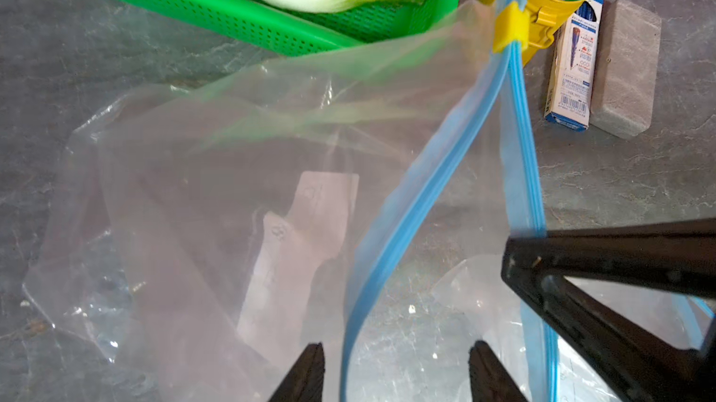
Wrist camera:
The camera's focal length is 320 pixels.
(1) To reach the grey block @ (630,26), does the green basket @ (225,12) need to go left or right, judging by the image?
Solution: Right
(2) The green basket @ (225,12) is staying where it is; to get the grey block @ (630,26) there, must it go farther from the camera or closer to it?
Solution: Closer
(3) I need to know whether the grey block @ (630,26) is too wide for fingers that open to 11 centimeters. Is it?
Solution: No
